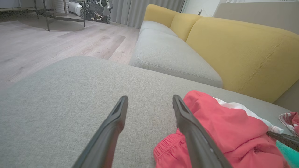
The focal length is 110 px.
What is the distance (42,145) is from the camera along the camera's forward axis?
14.9 centimetres

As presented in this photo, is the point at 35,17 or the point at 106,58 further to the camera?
the point at 35,17

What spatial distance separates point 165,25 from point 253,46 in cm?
209.2

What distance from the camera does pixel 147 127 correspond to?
20.9 cm

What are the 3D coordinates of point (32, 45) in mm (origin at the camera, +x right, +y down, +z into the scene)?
(-1154, -433, 1059)

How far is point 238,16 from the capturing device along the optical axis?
1125 mm

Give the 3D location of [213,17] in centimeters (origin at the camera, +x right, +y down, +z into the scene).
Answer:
(89.7, -101.9, 156.2)

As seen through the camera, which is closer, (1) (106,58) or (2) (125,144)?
(2) (125,144)

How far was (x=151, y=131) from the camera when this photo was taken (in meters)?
0.20

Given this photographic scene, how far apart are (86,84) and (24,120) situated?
0.12 meters

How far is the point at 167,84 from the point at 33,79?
344 mm

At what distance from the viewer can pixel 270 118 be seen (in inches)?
13.84

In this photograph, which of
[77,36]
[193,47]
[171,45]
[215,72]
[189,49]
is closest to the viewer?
[215,72]

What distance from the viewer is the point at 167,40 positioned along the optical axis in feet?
3.34

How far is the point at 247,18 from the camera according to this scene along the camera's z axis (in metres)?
1.01

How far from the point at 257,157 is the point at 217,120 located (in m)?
0.07

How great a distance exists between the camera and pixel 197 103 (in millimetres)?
243
